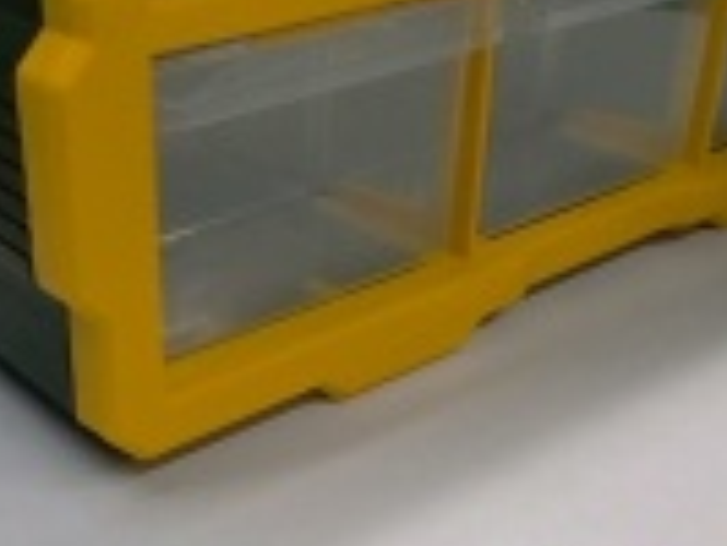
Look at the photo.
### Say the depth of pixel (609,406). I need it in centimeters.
34.6

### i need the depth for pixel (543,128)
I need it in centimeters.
39.2

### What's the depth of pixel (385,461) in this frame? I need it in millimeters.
314

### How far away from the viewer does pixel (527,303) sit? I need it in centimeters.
40.2

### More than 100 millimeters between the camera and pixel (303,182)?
Yep

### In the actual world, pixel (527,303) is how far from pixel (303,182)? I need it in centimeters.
11.1

